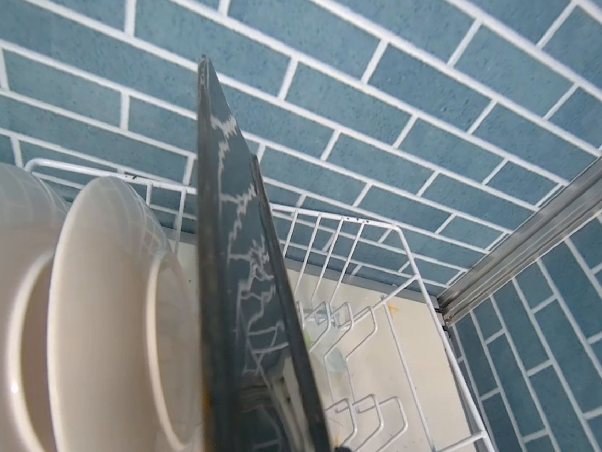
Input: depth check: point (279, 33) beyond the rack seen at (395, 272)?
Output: No
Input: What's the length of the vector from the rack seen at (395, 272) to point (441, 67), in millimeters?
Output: I'd say 280 mm.
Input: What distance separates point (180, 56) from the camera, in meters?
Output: Somewhere near 0.306 m.
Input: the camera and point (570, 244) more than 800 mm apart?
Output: No
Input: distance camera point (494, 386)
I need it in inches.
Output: Roughly 18.8 in from the viewpoint.
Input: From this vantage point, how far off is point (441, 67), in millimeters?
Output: Point (441, 67) sits about 329 mm away.
